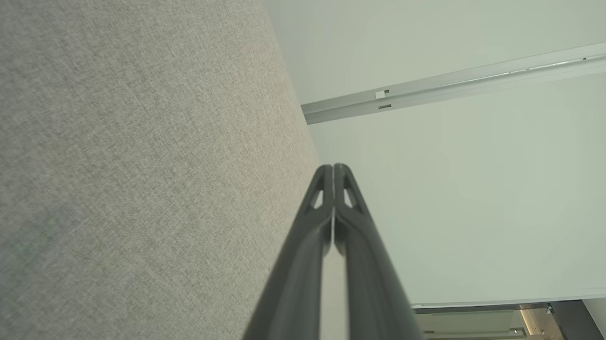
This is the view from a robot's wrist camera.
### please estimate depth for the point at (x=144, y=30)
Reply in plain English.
The z-distance from the camera to the point at (x=144, y=30) is 17.3 centimeters.

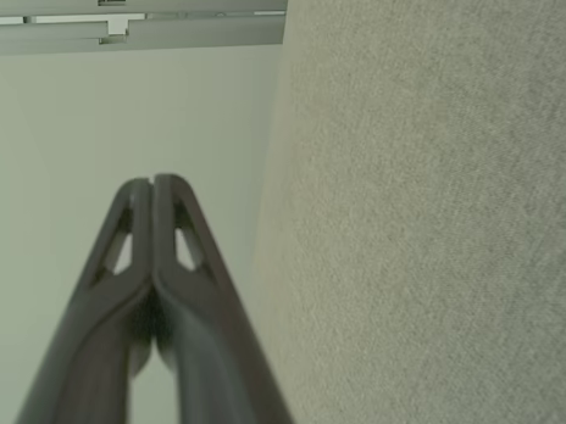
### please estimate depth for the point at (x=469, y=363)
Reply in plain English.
The z-distance from the camera to the point at (x=469, y=363) is 24.3 centimeters.

